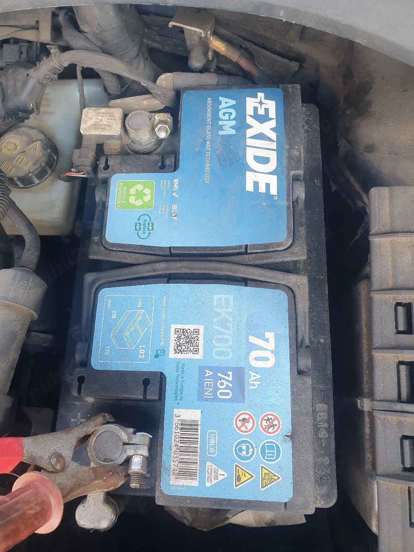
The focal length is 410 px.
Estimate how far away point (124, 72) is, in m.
0.325
